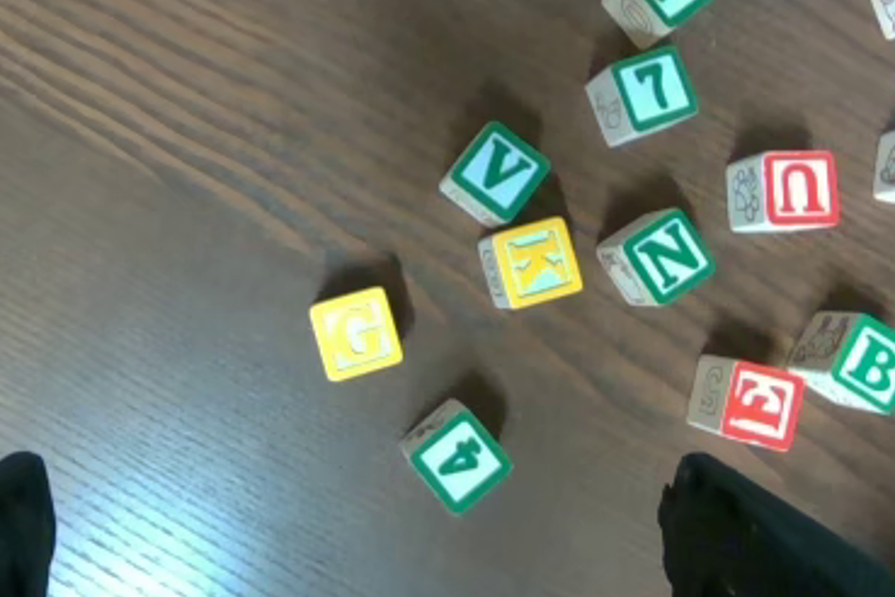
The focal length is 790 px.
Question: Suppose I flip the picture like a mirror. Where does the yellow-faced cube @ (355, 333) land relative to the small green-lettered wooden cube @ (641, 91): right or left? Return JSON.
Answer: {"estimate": "right"}

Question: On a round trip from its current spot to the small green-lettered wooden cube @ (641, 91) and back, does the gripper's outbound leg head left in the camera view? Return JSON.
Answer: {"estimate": "no"}

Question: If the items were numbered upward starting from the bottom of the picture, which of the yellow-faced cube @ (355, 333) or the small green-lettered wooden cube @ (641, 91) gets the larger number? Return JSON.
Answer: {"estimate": "the small green-lettered wooden cube"}

